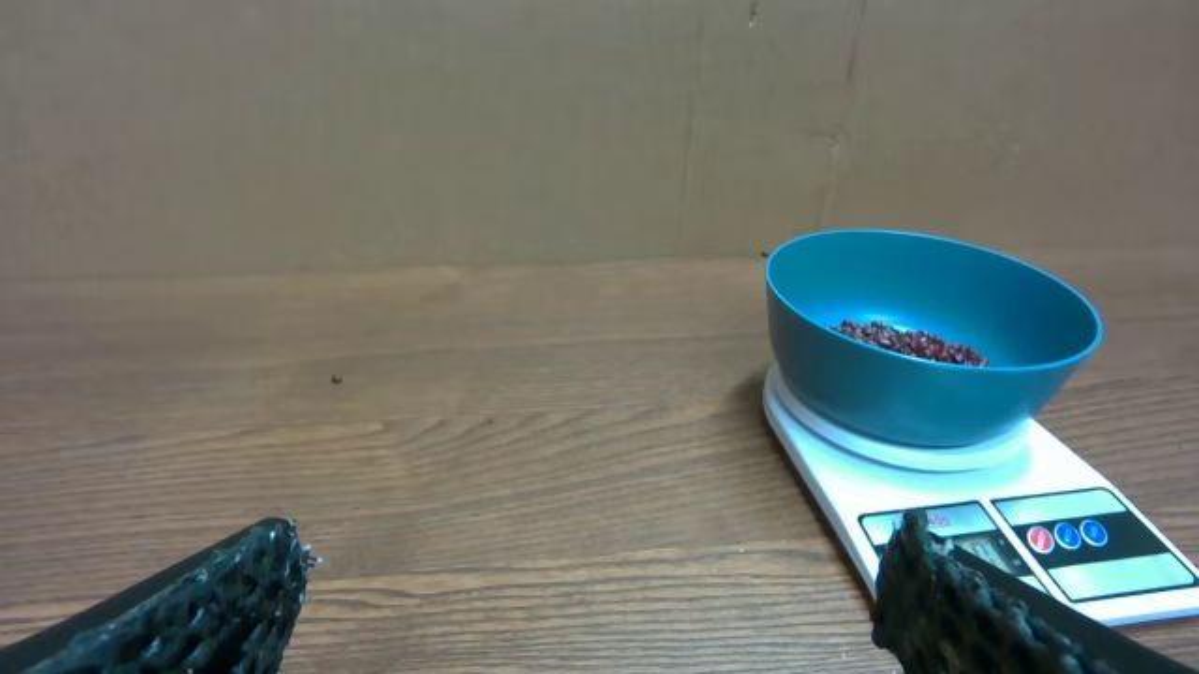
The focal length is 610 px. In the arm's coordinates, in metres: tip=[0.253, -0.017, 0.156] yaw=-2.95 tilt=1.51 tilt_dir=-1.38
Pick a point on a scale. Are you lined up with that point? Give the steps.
Scale: pixel (1014, 536)
Going straight down, the gripper lands: below the image
Offset right in the image ≈ 0.202 m
Offset up in the image ≈ 0.137 m
Image right, in the arm's axes = (cos(yaw), sin(yaw)) = (cos(-2.95), sin(-2.95)) = (-0.982, -0.190)
Image up, in the arm's axes = (-sin(yaw), cos(yaw)) = (0.190, -0.982)
Move = offset right × image right + offset up × image up = 0.202 × (-0.982, -0.190) + 0.137 × (0.190, -0.982) = (-0.172, -0.173) m
New position = tip + move = (0.253, -0.017) + (-0.172, -0.173) = (0.081, -0.190) m
Distance to move = √((-0.172)² + (-0.173)²) = 0.244 m
Lined up (within 0.02 m)? 0.244 ≥ 0.02, so no
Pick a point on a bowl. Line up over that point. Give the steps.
Bowl: pixel (932, 336)
Going straight down, the gripper lands: below the image
Offset right in the image ≈ 0.219 m
Offset up in the image ≈ 0.278 m
Image right, in the arm's axes = (cos(yaw), sin(yaw)) = (cos(-2.95), sin(-2.95)) = (-0.982, -0.190)
Image up, in the arm's axes = (-sin(yaw), cos(yaw)) = (0.190, -0.982)
Move = offset right × image right + offset up × image up = 0.219 × (-0.982, -0.190) + 0.278 × (0.190, -0.982) = (-0.162, -0.315) m
New position = tip + move = (0.253, -0.017) + (-0.162, -0.315) = (0.091, -0.332) m
Distance to move = √((-0.162)² + (-0.315)²) = 0.354 m
Lined up already (within 0.02 m)? 0.354 ≥ 0.02, so no
